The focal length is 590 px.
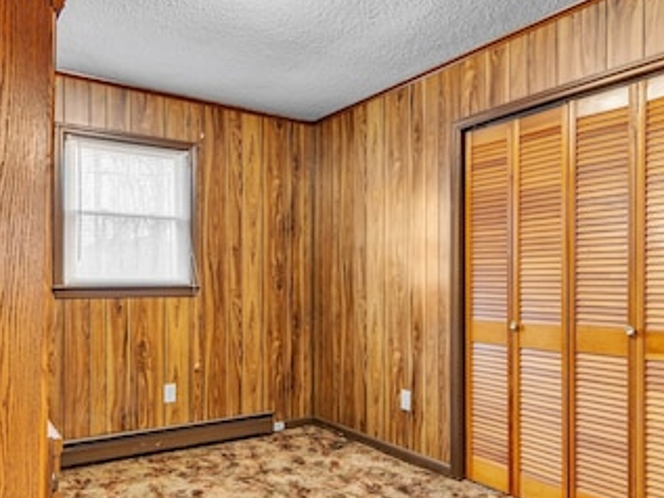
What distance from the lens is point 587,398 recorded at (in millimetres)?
2813

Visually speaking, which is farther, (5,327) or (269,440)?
(269,440)

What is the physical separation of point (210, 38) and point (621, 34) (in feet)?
6.44

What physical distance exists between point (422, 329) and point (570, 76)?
1.64 metres

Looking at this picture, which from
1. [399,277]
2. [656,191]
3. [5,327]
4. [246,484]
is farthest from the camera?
[399,277]

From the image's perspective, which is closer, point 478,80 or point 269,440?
point 478,80

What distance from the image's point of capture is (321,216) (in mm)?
4647

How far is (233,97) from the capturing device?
416 centimetres

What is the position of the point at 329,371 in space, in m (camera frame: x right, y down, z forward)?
(-0.03, 0.95, 4.50)

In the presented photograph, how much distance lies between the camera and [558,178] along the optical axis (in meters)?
3.01

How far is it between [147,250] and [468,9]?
2.44 m

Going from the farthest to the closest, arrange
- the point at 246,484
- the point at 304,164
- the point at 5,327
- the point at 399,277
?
the point at 304,164 → the point at 399,277 → the point at 246,484 → the point at 5,327

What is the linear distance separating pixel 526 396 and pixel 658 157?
1293mm

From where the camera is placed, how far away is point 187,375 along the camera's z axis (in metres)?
4.02

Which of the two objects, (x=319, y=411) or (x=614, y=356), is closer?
(x=614, y=356)

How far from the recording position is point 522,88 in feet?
10.4

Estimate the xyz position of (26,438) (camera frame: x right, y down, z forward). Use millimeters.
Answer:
(-625, 387, 1133)

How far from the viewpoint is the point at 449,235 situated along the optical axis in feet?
11.6

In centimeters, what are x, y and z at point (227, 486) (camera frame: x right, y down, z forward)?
(-59, 134, 319)

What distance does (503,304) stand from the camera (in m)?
3.24

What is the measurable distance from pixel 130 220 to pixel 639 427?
123 inches

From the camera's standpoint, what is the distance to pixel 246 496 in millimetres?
3028

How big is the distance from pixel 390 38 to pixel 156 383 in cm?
261
